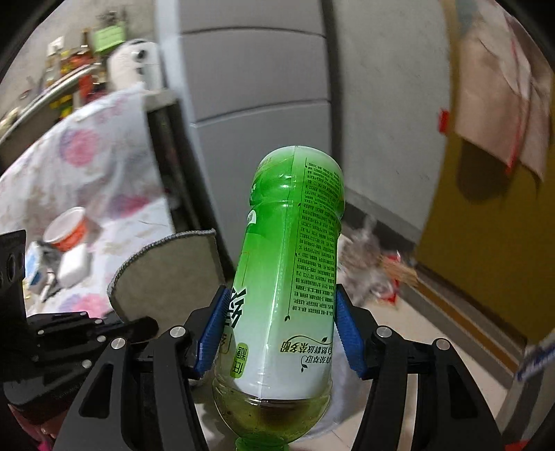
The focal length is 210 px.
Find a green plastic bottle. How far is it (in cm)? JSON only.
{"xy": [291, 263], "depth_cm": 10.0}
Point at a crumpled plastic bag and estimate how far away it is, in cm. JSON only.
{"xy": [371, 273], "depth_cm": 67.3}
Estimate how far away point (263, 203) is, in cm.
12.2
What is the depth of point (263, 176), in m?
0.13
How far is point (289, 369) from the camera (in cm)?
7.8
